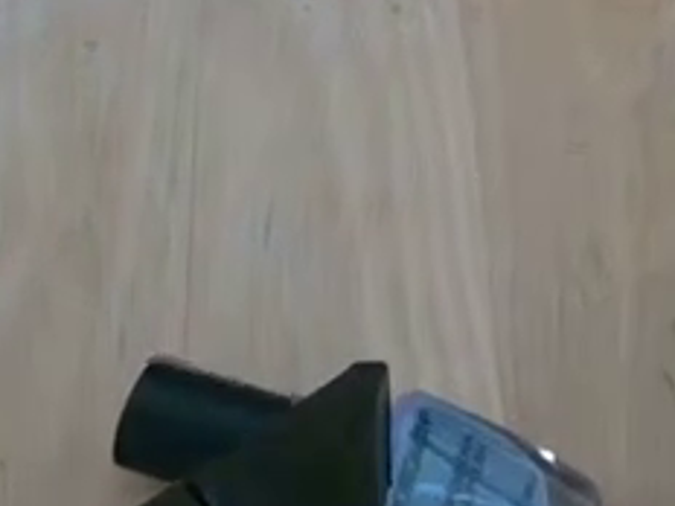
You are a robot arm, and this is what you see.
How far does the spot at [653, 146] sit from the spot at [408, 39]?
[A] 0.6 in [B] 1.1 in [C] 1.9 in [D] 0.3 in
[C] 1.9 in
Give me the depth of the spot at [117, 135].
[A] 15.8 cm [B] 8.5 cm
[A] 15.8 cm
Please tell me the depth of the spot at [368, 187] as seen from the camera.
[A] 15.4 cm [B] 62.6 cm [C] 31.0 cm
[A] 15.4 cm
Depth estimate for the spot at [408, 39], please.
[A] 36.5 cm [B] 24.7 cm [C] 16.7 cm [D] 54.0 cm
[C] 16.7 cm
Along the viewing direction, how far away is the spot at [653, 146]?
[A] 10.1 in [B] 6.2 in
[B] 6.2 in
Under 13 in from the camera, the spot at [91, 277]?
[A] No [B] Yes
[B] Yes
